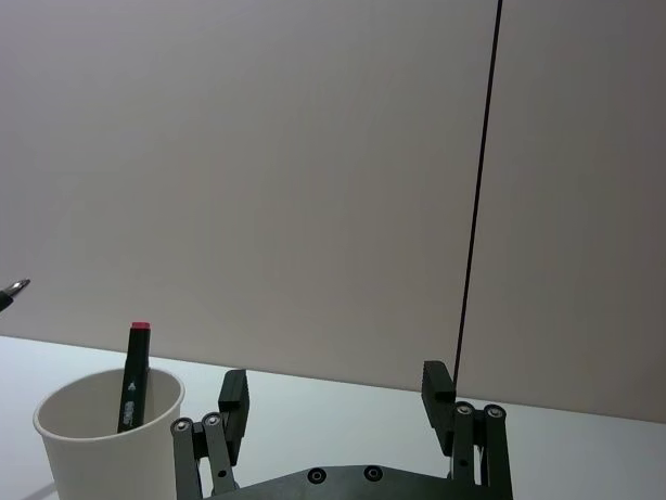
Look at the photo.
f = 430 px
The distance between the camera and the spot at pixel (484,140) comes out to 17.4 in.
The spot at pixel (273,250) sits 19.8 in from the camera.
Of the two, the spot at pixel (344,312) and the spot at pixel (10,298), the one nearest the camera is the spot at pixel (10,298).
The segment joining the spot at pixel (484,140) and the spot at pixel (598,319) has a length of 9.0 in.
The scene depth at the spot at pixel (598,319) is 18.1 in.
